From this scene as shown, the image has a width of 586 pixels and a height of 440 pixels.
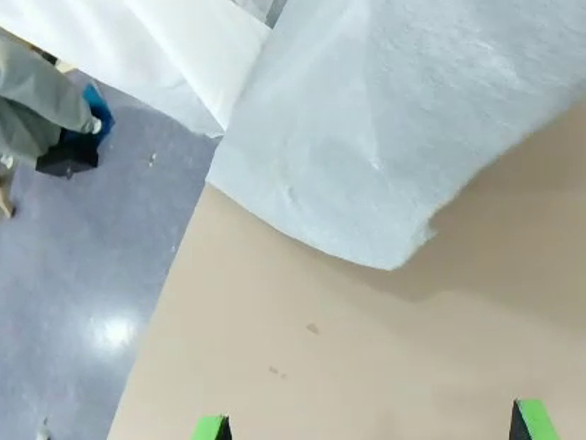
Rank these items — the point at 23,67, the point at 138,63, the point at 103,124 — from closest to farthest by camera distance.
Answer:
1. the point at 138,63
2. the point at 23,67
3. the point at 103,124

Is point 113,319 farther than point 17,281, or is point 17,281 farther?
point 17,281

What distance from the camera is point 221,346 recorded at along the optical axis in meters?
0.504

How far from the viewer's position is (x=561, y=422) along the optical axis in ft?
1.125

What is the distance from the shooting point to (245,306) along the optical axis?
0.498 metres

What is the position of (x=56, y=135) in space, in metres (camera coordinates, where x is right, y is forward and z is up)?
(-0.977, 1.956, 0.355)

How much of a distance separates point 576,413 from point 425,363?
0.133 m

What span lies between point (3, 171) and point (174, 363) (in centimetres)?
224.6

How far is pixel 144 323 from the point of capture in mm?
1694

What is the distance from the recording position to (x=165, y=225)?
1.716 m

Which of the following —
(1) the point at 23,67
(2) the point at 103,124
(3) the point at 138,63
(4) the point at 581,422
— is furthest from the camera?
(2) the point at 103,124

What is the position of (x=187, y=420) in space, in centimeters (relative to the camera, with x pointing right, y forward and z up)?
(-11.4, 50.9, -21.1)

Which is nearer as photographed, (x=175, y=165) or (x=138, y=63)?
(x=138, y=63)

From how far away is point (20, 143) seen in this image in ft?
6.046

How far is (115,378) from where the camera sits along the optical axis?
1.721m

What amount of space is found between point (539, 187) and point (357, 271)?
0.174 meters

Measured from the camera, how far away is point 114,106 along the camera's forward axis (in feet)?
6.450

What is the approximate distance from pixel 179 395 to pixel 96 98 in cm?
170.4

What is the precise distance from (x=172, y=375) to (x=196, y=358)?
0.129ft

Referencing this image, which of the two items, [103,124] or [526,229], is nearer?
[526,229]

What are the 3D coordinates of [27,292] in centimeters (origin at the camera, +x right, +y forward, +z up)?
(-117.8, 205.7, -30.5)

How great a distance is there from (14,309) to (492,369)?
88.75 inches

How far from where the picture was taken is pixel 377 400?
1.375 ft
